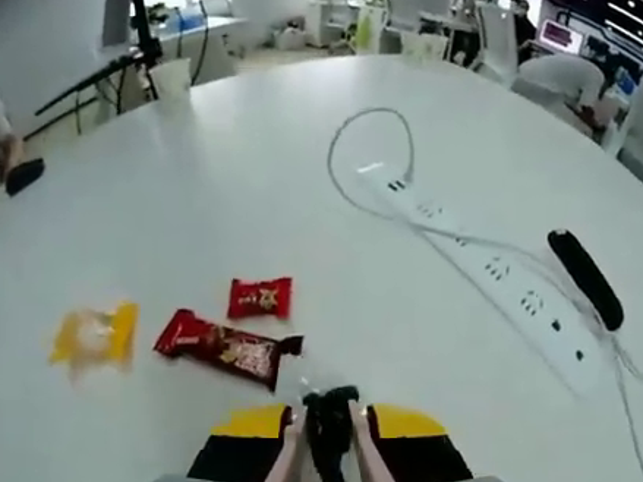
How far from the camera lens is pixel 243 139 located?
1.214 ft

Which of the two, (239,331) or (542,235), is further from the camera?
(542,235)

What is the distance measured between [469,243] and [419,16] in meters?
3.387

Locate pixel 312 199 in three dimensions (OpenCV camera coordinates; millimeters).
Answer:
(-8, -38, 285)

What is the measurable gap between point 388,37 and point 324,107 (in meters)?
3.422

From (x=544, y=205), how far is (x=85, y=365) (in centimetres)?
47.3

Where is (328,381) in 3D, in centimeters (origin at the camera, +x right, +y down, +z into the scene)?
(0.4, 8.3, 17.1)

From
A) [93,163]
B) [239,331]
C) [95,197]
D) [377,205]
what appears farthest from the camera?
[93,163]

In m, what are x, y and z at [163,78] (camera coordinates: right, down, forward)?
(-0.261, -0.273, 0.416)

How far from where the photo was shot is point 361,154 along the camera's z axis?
0.342 m

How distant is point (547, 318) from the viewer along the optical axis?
19.5cm

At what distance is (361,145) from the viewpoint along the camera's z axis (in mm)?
357

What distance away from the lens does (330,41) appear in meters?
3.852

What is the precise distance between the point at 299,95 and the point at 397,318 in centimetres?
41.4

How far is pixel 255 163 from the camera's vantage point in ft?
1.081

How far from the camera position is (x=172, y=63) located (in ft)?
1.369

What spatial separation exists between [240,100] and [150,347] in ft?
1.387

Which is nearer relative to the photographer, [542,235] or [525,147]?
[542,235]

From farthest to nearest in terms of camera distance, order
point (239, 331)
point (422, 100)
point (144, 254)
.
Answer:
point (422, 100) > point (144, 254) > point (239, 331)

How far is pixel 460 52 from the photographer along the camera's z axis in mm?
2838

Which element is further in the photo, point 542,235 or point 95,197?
point 95,197

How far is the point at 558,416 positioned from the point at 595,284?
5.20 inches

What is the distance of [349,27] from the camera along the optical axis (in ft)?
11.356
